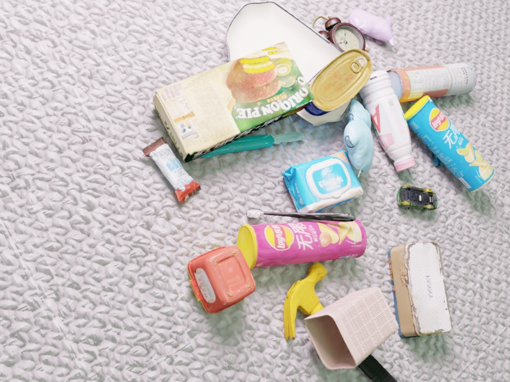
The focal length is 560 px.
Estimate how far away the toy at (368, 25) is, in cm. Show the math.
Edge pixels: (349, 15), (392, 34)
True span across the line of sight ≈ 9.9 cm
Span in the image = √((392 − 349)² + (34 − 15)²) = 47 px
Distance = focal length × true span / span in the image = 560 × 9.9 / 47 = 118.0 cm
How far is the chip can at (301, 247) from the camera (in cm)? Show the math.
Edge pixels: (237, 246), (366, 240)
True span across the line of sight ≈ 21.4 cm
Span in the image = √((366 − 237)² + (246 − 240)²) = 129 px
Distance = focal length × true span / span in the image = 560 × 21.4 / 129 = 92.9 cm
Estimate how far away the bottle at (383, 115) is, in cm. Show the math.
Edge pixels: (372, 72), (410, 167)
True span across the line of sight ≈ 20.1 cm
Span in the image = √((410 − 372)² + (167 − 72)²) = 102 px
Distance = focal length × true span / span in the image = 560 × 20.1 / 102 = 110.4 cm
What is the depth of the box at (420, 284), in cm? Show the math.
Edge pixels: (411, 242), (426, 335)
True span across the line of sight ≈ 17.2 cm
Span in the image = √((426 − 411)² + (335 − 242)²) = 94 px
Distance = focal length × true span / span in the image = 560 × 17.2 / 94 = 102.5 cm
